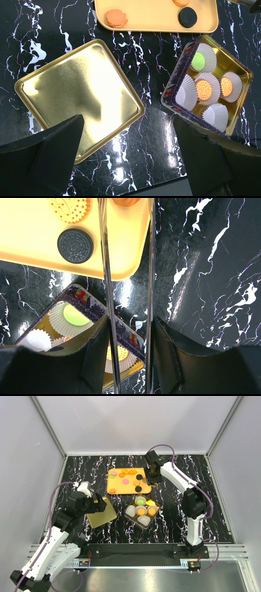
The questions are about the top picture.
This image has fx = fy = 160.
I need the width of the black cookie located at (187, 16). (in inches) 2 inches
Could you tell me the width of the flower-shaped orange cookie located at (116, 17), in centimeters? 4 centimeters
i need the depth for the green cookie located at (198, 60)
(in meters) 0.37 meters
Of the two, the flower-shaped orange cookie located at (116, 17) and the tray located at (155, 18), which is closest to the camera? the flower-shaped orange cookie
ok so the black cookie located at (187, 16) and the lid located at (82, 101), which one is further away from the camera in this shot the black cookie
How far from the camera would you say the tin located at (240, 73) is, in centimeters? 38 centimeters
